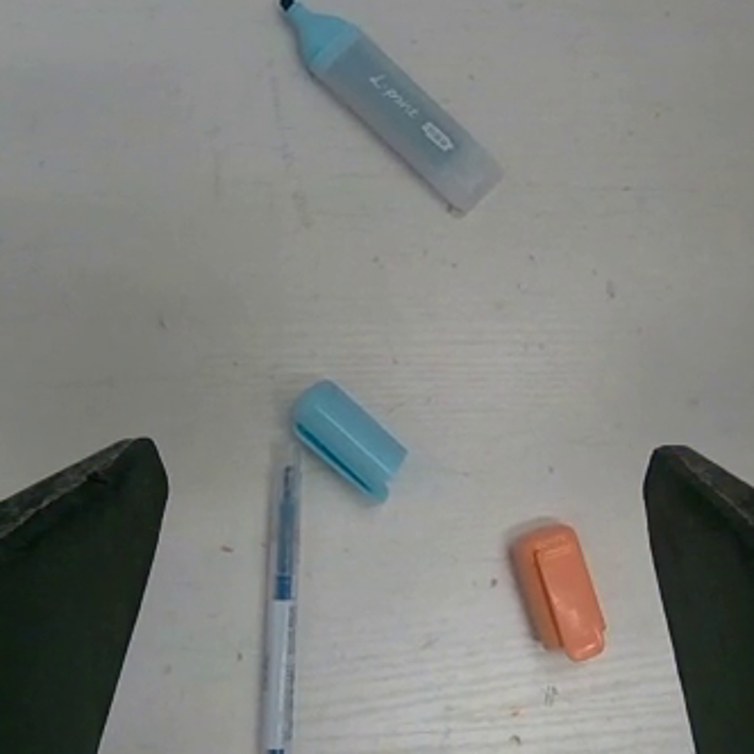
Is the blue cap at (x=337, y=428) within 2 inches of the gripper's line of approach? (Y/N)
N
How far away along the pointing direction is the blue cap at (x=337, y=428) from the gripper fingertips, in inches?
3.5 inches from the fingertips.
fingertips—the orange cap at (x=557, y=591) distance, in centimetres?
The gap is 17.7 centimetres.
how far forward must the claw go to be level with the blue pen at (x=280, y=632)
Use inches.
1.5 inches from the fingertips.
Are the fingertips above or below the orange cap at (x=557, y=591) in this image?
In the image, the fingertips are above the orange cap at (x=557, y=591).
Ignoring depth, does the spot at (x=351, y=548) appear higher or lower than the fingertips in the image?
The spot at (x=351, y=548) is lower in the image.
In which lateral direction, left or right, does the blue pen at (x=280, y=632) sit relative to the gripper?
My answer: left.
